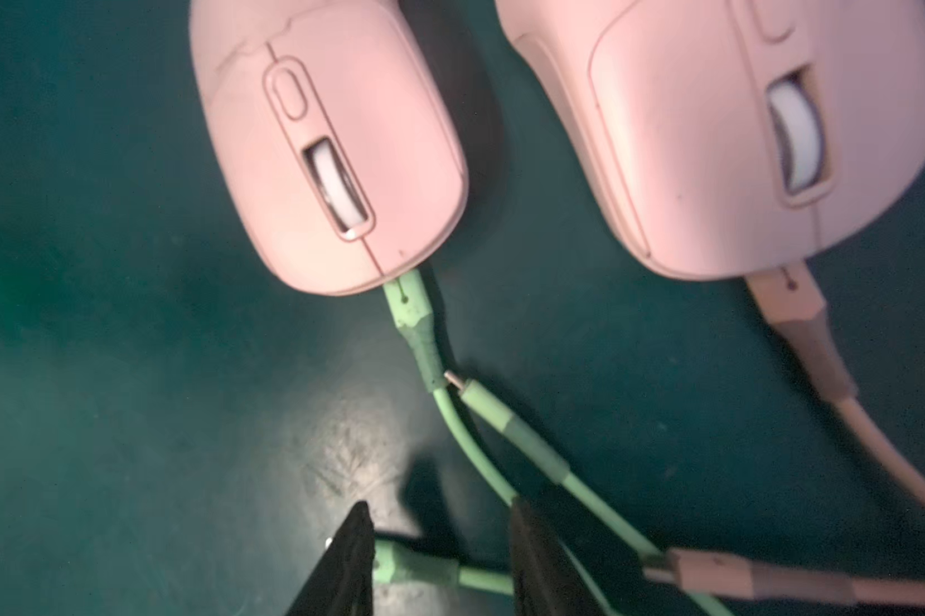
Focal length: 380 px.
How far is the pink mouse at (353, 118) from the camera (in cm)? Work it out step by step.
True size ≈ 5.5 cm
Edge pixels: (220, 166), (436, 89)
Size in the image = √((436 - 220)² + (166 - 89)²) = 229 px
Depth = focal length × true size / size in the image = 380 × 5.5 / 229 = 9.1 cm
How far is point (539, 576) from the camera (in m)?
0.07
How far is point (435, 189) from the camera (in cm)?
8.7
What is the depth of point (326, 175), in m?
0.09
